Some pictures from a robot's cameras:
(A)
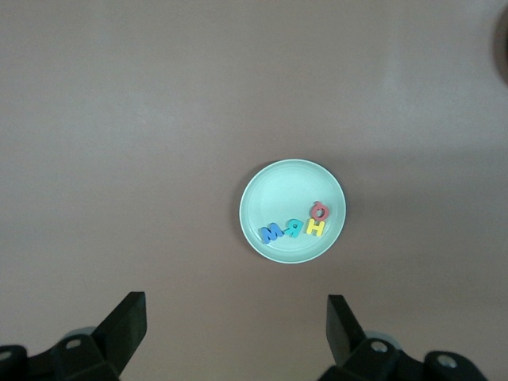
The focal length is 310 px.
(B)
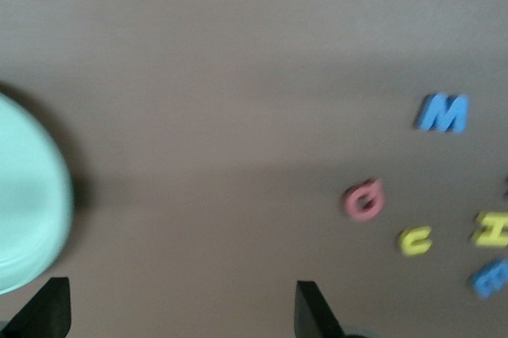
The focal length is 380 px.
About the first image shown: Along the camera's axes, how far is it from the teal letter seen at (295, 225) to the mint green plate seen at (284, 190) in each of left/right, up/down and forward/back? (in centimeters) 2.2 to the left, 6.9 up and 0.7 back
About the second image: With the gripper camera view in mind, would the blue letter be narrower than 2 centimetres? No.
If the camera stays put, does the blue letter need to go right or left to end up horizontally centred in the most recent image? left
